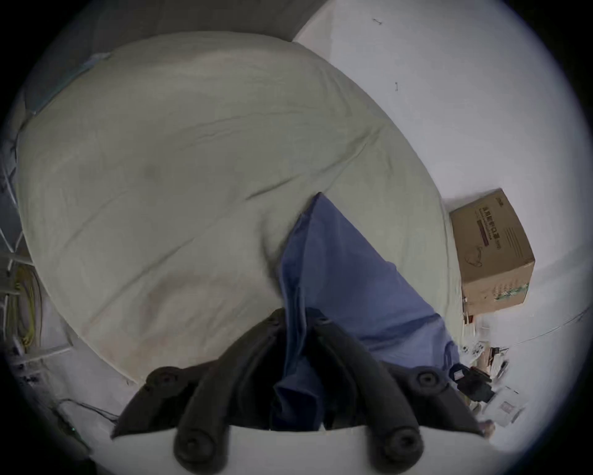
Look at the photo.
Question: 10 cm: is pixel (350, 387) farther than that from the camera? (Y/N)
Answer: N.

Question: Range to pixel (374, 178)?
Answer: Approximately 27.4 cm.

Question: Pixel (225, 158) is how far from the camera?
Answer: Approximately 13.1 cm.

